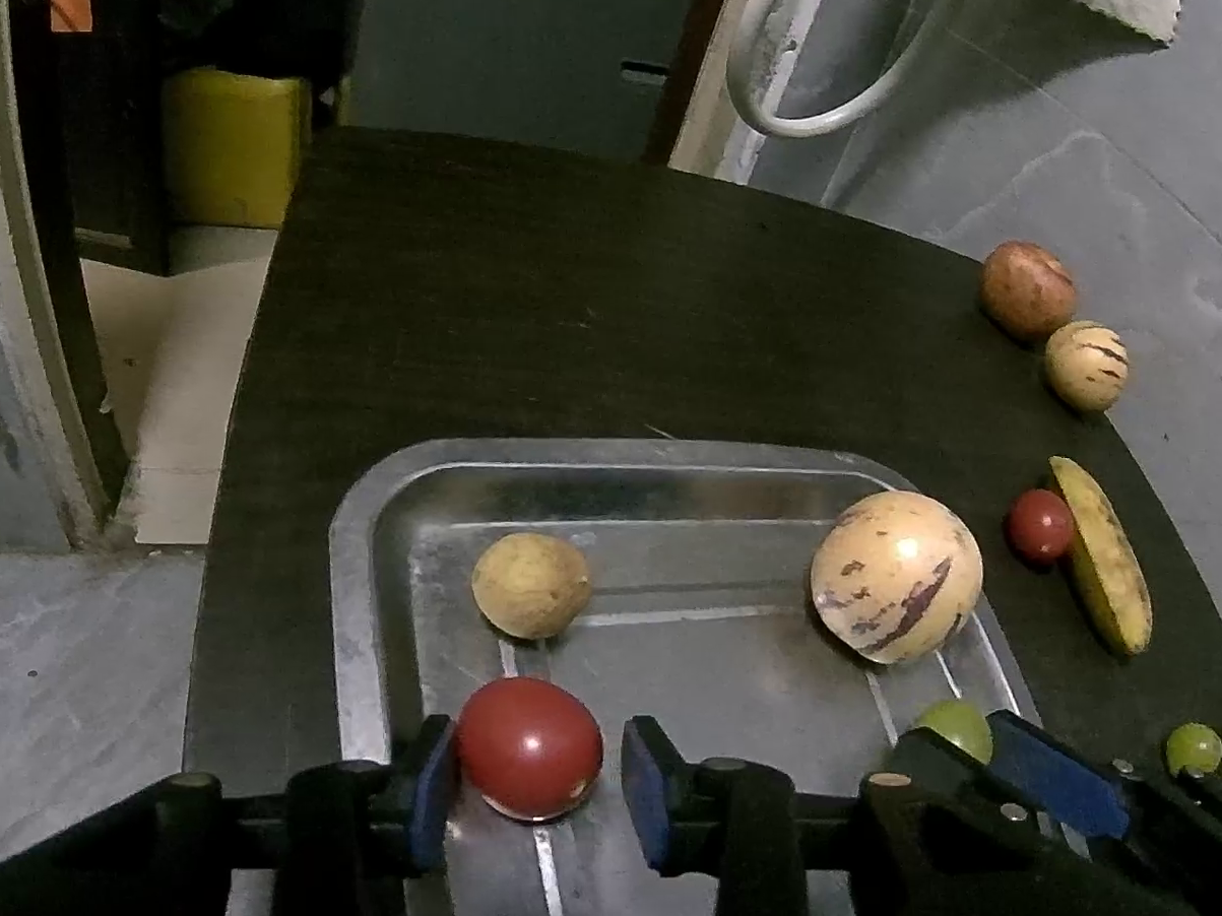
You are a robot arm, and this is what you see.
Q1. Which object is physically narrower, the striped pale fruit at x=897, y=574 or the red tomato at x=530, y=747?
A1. the red tomato

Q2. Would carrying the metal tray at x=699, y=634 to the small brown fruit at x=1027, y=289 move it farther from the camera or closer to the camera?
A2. farther

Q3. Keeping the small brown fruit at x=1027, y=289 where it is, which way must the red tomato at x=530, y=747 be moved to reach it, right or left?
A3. right

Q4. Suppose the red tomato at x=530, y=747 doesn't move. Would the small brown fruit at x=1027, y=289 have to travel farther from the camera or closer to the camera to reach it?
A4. closer

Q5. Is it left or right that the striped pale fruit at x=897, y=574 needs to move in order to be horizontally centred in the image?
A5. left

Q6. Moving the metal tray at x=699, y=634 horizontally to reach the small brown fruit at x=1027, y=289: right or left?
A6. right

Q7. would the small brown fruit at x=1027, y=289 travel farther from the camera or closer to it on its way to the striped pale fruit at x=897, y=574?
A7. closer

